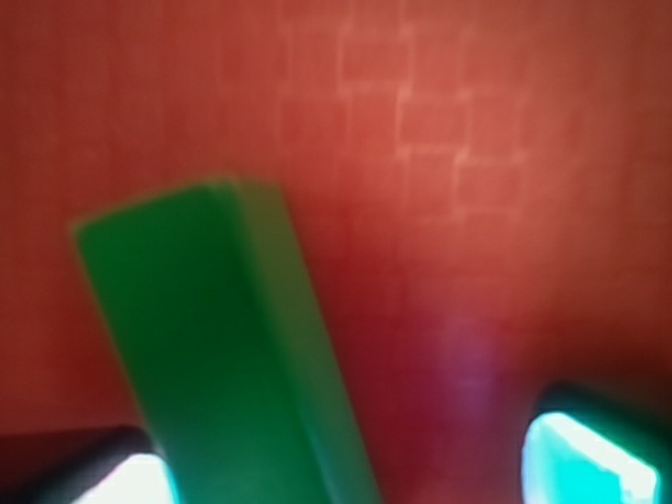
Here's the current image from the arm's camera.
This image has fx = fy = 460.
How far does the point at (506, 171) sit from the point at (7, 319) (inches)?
4 inches
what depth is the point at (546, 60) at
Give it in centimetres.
8 centimetres
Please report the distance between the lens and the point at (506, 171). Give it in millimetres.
83 millimetres
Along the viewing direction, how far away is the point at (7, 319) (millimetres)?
88 millimetres
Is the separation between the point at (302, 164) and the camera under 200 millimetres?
yes
